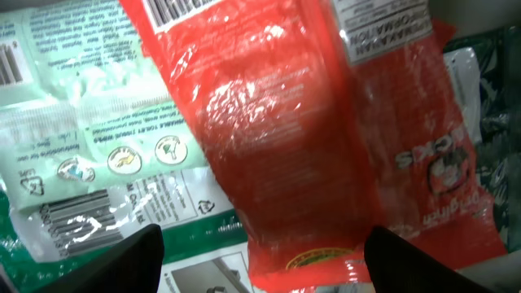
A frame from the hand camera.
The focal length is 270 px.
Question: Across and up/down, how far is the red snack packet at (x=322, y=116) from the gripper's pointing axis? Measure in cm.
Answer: right 1.9 centimetres, then up 4.5 centimetres

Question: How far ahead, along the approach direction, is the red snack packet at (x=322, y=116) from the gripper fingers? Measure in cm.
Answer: around 0.5 centimetres

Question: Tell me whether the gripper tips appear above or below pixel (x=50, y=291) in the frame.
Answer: above

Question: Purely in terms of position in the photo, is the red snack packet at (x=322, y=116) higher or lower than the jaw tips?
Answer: higher

